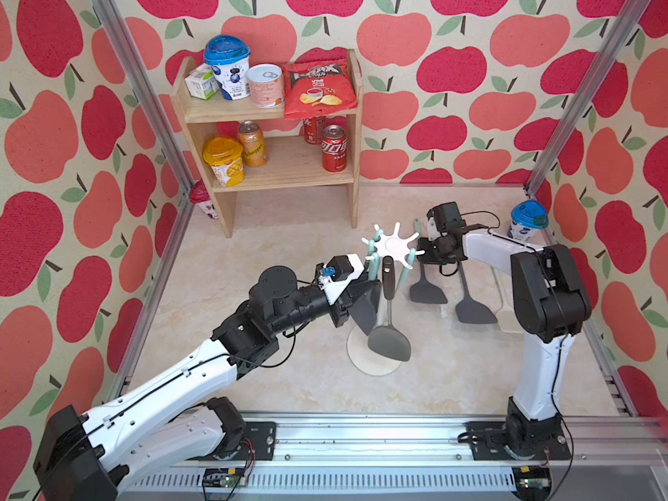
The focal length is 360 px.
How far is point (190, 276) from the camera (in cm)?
101.6
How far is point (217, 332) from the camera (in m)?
0.542
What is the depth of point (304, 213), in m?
1.158
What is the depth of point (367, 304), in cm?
75.9
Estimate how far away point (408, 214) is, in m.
1.167
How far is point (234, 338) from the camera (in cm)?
54.0
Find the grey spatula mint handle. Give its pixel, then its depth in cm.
(469, 311), 92.5 cm
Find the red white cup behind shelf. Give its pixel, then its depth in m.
(199, 195), 1.070 m
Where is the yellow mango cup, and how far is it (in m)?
(227, 167), 0.884 m
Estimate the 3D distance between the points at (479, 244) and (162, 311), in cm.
80.3
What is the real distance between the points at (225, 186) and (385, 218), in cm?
49.5
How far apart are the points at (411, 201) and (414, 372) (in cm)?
54.7
